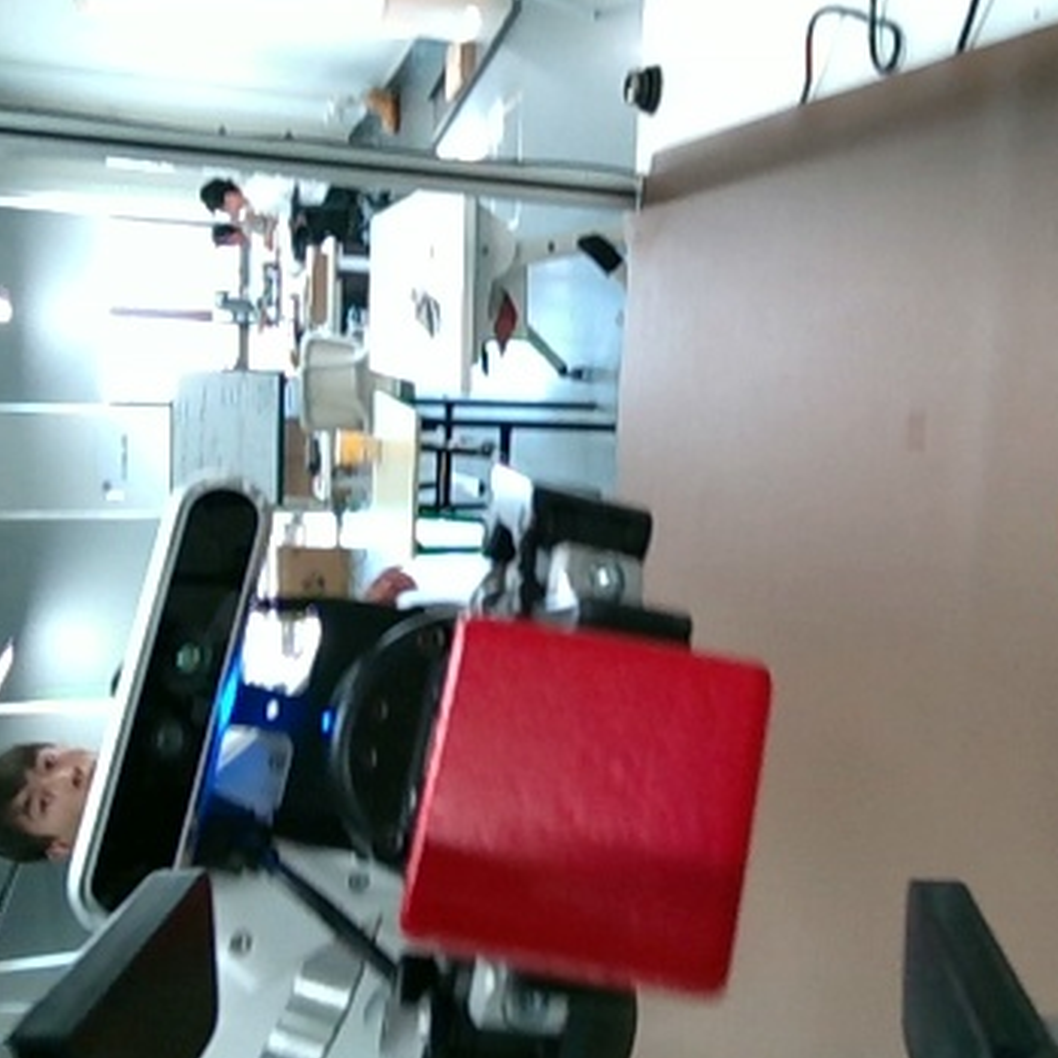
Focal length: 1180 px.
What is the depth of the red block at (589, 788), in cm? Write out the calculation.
Real span ~ 5.1 cm
Edge pixels: (558, 978), (615, 637)
Apparent span = sqrt((615 - 558)**2 + (978 - 637)**2) = 346 px
Distance from the camera = focal length * real span / apparent span = 1180 * 5.1 / 346 = 17.4 cm
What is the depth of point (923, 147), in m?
0.89
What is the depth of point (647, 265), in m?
1.44
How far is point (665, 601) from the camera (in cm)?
137.2
